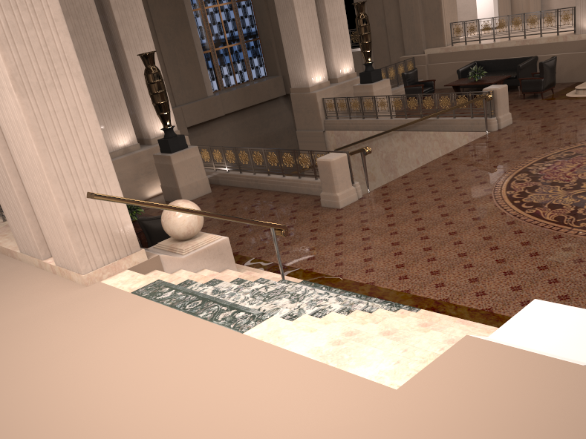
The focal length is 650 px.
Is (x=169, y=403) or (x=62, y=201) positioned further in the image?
(x=62, y=201)

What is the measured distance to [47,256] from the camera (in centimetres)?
764

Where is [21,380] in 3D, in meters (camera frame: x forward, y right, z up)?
(5.09, -2.13, -1.26)

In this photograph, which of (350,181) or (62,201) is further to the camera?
(350,181)

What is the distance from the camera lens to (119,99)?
13.9 metres

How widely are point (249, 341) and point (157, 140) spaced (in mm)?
9040

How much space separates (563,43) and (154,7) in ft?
40.1

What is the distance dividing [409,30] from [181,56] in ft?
24.3

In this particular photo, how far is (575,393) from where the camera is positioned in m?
3.53

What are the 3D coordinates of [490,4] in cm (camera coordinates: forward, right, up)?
(2241, 647, 695)

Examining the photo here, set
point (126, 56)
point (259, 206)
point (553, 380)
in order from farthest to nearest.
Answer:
1. point (126, 56)
2. point (259, 206)
3. point (553, 380)

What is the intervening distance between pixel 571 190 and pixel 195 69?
52.0ft

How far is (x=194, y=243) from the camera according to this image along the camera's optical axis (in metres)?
7.85

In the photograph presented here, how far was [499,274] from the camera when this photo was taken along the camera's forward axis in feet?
24.1

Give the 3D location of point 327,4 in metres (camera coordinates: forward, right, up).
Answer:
(17.45, 0.90, 5.37)

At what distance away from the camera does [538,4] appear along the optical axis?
74.7ft

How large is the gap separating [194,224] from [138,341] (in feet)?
8.77

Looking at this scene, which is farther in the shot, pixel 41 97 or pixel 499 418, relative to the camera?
pixel 41 97

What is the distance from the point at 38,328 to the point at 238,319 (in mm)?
2009

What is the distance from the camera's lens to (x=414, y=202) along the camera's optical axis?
411 inches

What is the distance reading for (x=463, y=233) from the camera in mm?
8743

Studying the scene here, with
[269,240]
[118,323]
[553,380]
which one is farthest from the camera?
[269,240]

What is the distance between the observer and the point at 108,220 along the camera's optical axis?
6.97 metres
